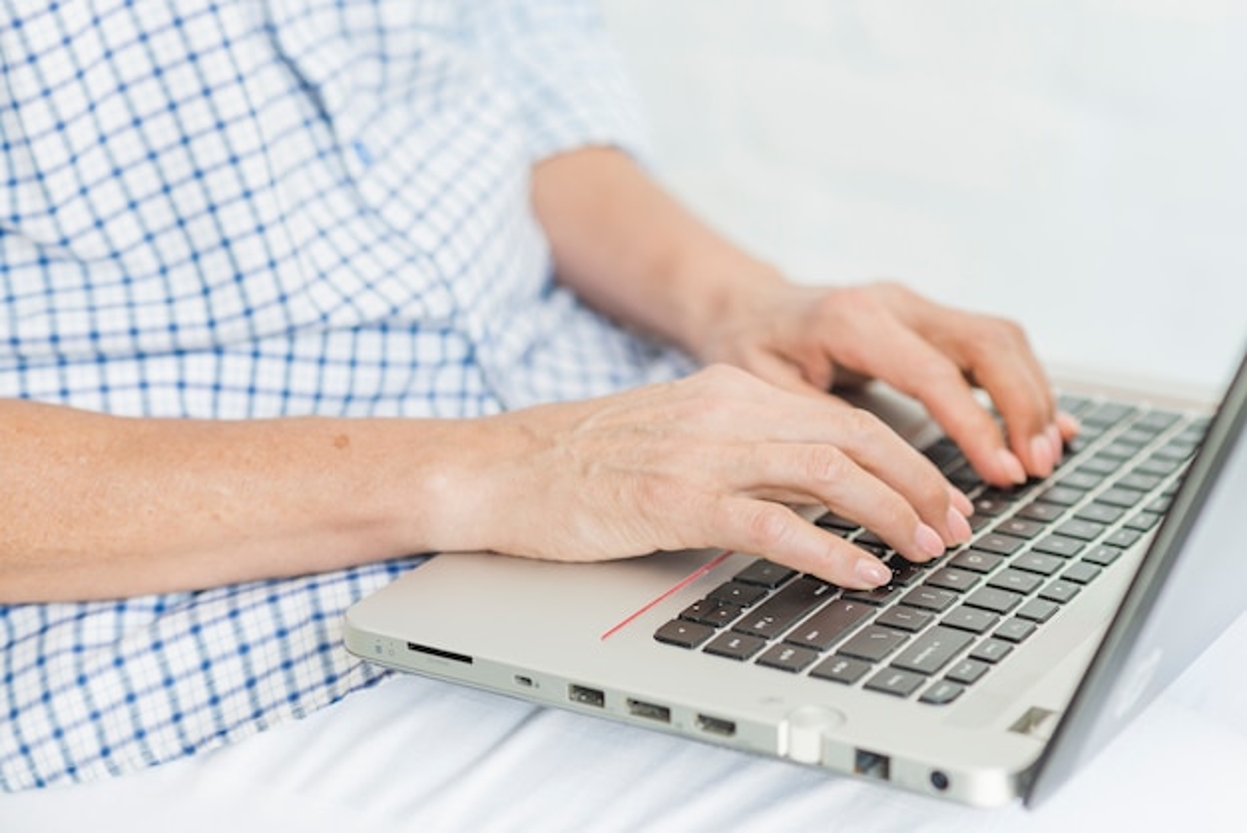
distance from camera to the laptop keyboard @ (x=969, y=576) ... 106.5 cm
